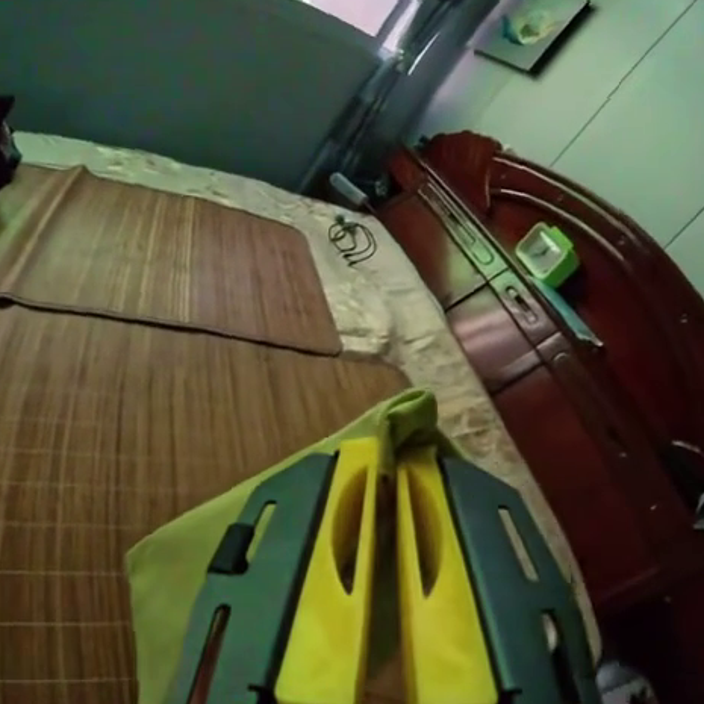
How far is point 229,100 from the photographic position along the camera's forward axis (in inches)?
95.16

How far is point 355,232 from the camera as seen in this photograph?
6.740 feet

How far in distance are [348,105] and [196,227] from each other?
182.8 cm

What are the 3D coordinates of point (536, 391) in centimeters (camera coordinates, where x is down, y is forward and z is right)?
(11.1, 131.1, 60.5)

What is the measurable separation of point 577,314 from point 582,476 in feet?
2.20

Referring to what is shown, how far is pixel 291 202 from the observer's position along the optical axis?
204.6 cm

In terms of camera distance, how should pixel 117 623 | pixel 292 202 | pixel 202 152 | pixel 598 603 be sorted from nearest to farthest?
1. pixel 117 623
2. pixel 598 603
3. pixel 292 202
4. pixel 202 152

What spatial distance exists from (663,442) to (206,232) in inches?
65.73

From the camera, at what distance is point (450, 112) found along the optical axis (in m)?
2.56

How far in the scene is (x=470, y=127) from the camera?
92.58 inches

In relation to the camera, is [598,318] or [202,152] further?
[202,152]

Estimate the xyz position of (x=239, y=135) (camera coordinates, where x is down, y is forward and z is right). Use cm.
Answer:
(-141.0, 257.3, -71.8)

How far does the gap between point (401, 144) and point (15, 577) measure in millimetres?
2766

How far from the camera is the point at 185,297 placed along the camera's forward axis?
1.15 meters

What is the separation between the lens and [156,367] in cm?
92.3

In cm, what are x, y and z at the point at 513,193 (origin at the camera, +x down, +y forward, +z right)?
(-78.3, 189.7, 74.3)

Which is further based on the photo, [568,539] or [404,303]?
[404,303]

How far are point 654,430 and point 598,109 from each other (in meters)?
1.45

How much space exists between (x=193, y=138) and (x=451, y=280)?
1.89 metres

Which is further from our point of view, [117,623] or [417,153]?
[417,153]

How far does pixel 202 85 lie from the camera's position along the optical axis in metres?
2.29

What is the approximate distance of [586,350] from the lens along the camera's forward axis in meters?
1.31

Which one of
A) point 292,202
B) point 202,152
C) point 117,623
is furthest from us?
point 202,152
